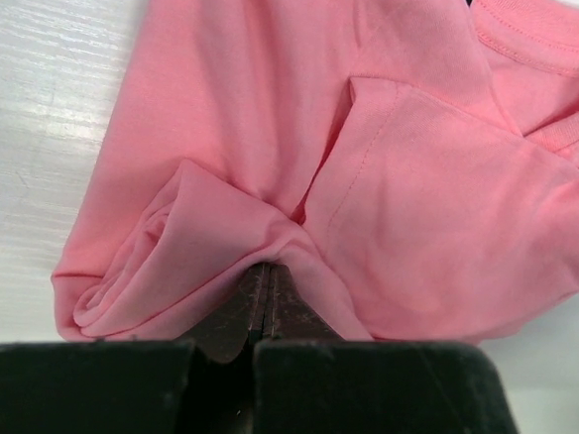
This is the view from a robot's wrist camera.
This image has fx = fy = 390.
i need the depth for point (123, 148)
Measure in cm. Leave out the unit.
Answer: 13.7
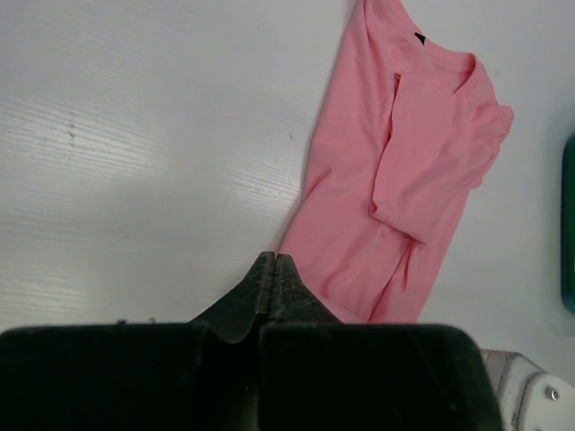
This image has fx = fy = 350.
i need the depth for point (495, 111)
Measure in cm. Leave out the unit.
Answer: 44.0
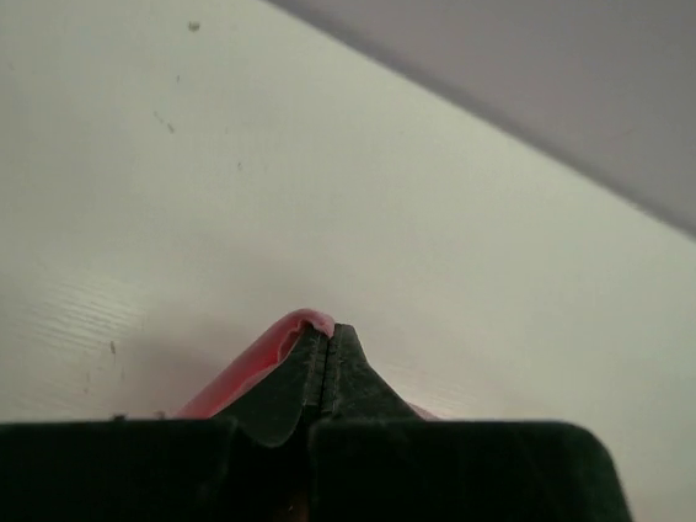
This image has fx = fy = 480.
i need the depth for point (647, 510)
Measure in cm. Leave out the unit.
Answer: 48.4
